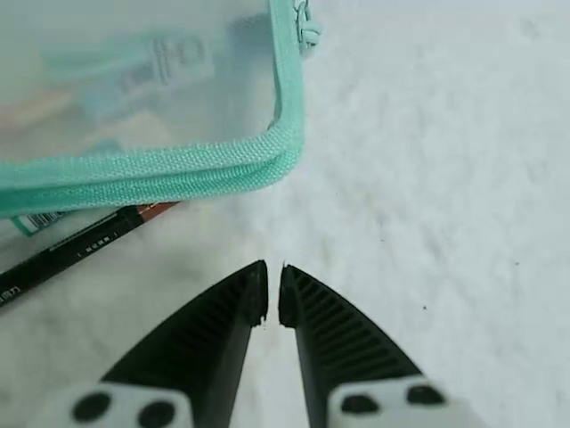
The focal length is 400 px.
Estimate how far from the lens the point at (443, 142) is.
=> 0.210 metres
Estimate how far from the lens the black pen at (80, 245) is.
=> 0.156 metres
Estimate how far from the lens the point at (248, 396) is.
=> 0.155 metres
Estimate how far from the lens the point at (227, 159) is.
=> 0.124 metres
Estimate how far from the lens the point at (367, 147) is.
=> 0.205 metres
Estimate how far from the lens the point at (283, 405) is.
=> 0.155 metres
